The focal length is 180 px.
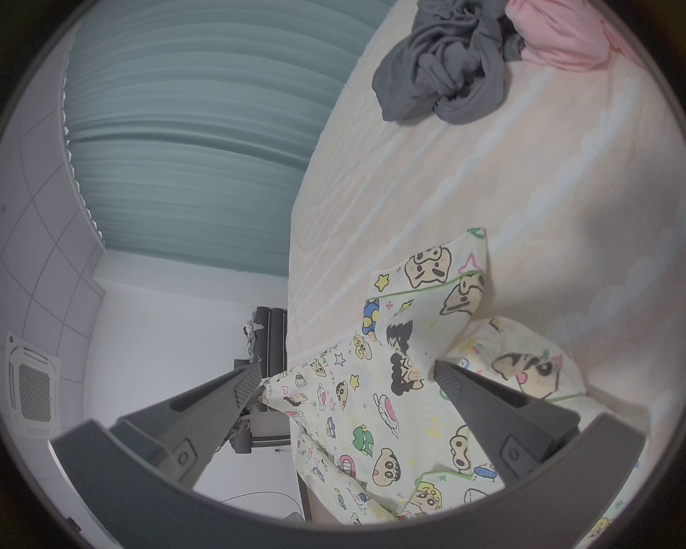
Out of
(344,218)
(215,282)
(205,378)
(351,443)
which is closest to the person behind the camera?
(351,443)

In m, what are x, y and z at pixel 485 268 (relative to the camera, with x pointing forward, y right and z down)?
(0.116, 0.106, -0.005)

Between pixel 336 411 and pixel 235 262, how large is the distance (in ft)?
7.509

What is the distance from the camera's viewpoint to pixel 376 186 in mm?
278

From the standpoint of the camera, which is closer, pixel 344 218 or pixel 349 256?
pixel 349 256

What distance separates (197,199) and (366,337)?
1893 millimetres

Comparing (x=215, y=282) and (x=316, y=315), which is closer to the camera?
(x=316, y=315)

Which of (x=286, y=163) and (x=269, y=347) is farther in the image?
(x=269, y=347)

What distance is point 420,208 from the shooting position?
18.9cm

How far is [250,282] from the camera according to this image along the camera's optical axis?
224.7 cm

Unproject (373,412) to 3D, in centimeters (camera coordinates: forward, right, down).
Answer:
(20.1, 3.9, 17.6)

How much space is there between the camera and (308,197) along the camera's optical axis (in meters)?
0.786

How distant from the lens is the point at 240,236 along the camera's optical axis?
181.0cm

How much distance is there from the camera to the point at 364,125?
0.352m

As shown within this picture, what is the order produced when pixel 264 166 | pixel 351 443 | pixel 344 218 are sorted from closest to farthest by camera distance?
pixel 351 443 < pixel 344 218 < pixel 264 166

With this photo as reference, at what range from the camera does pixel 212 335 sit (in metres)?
1.838

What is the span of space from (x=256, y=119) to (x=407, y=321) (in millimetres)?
1467

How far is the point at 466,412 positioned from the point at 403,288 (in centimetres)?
13.3

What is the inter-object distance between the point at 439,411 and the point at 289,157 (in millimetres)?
1548

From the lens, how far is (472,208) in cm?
13.2

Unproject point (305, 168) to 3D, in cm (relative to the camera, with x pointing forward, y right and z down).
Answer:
(131.3, -29.2, -82.9)

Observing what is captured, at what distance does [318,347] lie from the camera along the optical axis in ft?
1.318

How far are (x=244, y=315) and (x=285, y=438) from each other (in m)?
1.580
